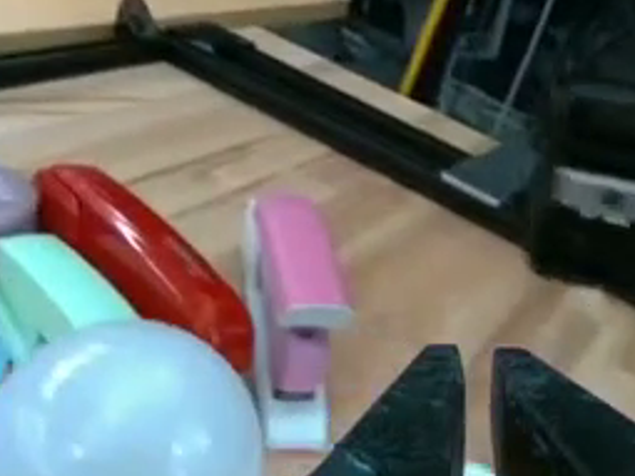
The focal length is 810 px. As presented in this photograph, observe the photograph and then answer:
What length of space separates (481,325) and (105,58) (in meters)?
0.375

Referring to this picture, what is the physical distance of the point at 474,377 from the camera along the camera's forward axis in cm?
43.8

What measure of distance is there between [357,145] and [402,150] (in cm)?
3.7

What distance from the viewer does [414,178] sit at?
61.9cm

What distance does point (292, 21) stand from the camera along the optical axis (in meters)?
0.977

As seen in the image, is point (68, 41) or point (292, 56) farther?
point (292, 56)

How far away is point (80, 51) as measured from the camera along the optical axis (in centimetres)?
63.3

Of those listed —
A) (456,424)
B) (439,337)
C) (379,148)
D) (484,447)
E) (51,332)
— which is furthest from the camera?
(379,148)

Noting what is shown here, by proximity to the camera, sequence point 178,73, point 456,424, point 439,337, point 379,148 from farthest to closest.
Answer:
point 178,73
point 379,148
point 439,337
point 456,424

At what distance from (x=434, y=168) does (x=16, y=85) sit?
315 mm

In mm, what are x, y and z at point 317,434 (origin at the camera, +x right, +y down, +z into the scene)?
(1, 86, 354)

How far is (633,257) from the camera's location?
0.728 ft

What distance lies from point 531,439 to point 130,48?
65.6 cm

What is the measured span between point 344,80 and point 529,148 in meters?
0.201

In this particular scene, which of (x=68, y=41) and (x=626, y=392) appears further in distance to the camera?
(x=68, y=41)

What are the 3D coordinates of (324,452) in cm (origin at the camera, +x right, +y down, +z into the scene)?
(0.4, 9.5, 36.0)

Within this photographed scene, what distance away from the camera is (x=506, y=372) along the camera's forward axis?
94 mm

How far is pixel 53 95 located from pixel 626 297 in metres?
0.436

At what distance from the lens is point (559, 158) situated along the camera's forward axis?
0.689 ft

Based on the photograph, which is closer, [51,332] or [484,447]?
[51,332]

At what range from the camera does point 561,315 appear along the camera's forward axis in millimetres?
520

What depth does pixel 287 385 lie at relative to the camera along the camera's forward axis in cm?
35.2

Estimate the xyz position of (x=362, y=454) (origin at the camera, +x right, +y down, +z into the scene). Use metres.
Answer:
(0.004, 0.020, 0.073)
